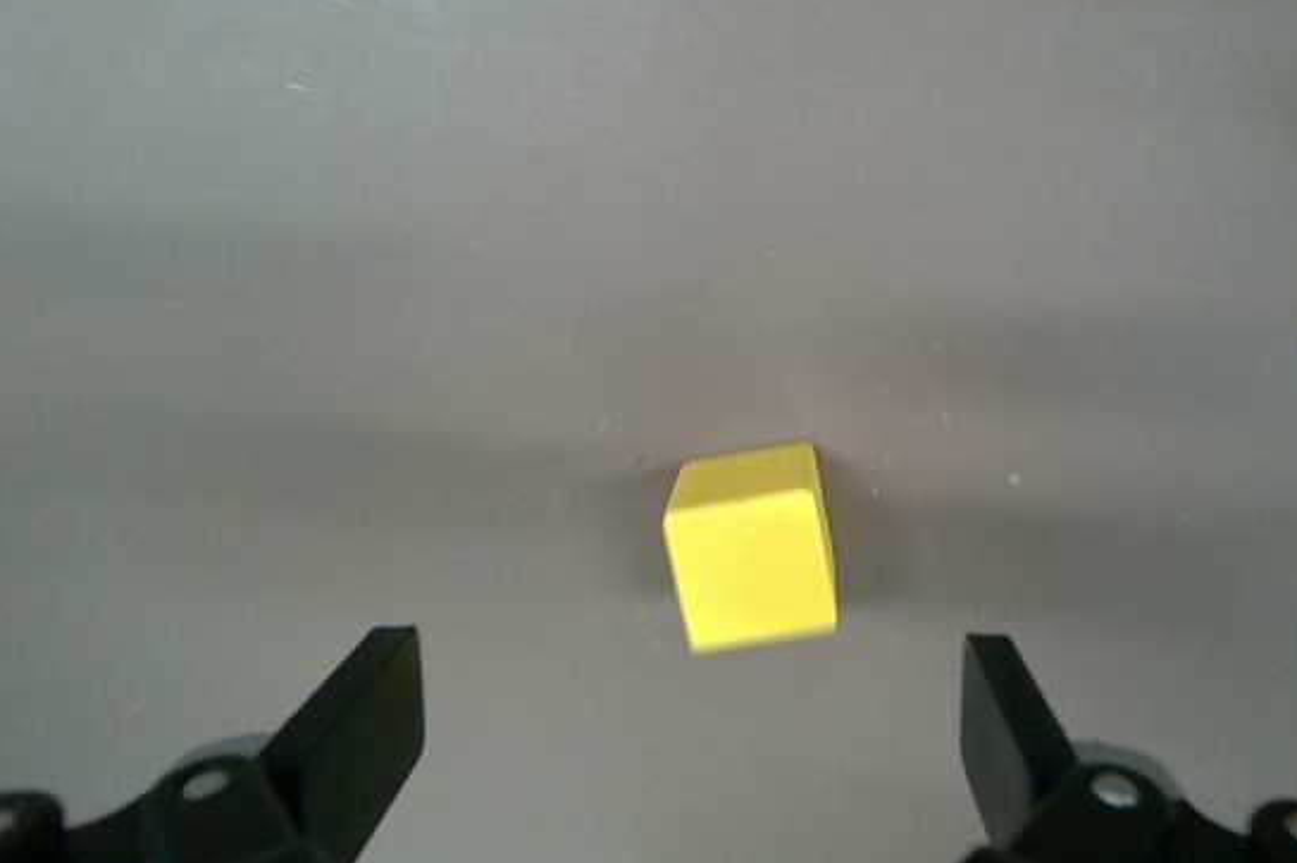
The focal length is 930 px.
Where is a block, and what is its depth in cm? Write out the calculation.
Pixel: (752, 544)
Opposite edges: (734, 455), (766, 645)
Span in the image = √((766 − 734)² + (645 − 455)²) = 193 px
True span ≈ 6.6 cm
Depth = focal length × true span ÷ span in the image = 930 × 6.6 ÷ 193 = 31.8 cm
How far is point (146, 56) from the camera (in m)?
0.32
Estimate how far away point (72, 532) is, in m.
0.36
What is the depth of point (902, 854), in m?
0.37
